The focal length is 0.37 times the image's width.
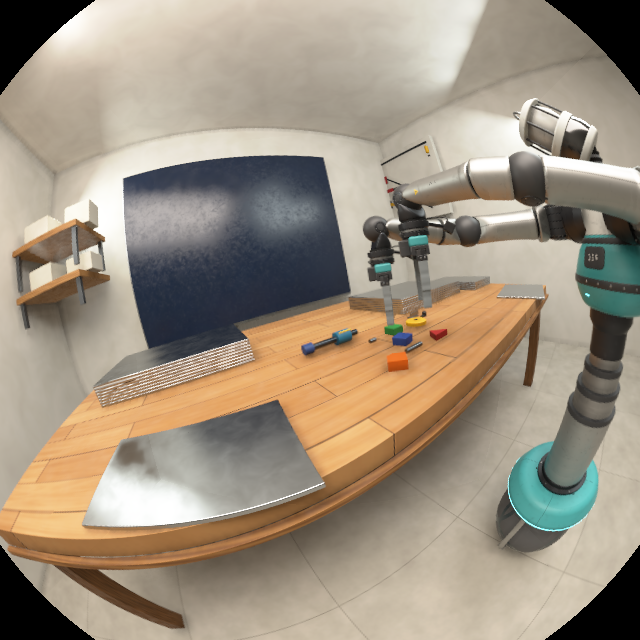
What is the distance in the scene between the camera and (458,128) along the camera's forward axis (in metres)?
1.797

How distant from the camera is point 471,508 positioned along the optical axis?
2.094ft

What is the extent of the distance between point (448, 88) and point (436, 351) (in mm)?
2977

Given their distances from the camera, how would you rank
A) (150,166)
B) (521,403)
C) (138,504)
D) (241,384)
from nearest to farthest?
(138,504) → (241,384) → (521,403) → (150,166)

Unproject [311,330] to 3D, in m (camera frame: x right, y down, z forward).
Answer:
(-0.044, 0.054, 1.209)

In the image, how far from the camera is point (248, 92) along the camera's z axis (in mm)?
1415

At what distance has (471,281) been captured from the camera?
1405 mm

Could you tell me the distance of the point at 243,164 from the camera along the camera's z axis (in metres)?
1.967

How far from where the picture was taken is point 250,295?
7.172 feet

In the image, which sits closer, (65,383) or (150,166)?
(65,383)

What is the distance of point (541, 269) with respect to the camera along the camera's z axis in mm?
1622

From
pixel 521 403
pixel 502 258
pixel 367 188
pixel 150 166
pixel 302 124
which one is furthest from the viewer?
pixel 367 188

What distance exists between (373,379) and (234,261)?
1.899 metres

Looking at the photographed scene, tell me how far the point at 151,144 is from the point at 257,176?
133.8 cm

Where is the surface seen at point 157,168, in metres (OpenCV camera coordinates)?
(-1.685, -1.571, 1.673)

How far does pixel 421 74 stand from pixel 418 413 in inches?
114.17

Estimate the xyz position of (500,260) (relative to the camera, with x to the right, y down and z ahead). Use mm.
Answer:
(2025, -667, 2043)

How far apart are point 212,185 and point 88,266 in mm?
1359

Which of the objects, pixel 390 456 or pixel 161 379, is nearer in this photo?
pixel 390 456

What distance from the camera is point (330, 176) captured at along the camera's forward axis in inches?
102.94

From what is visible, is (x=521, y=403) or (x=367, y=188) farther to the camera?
(x=367, y=188)

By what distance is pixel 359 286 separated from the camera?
2.972 m

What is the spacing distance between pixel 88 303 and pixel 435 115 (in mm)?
4506
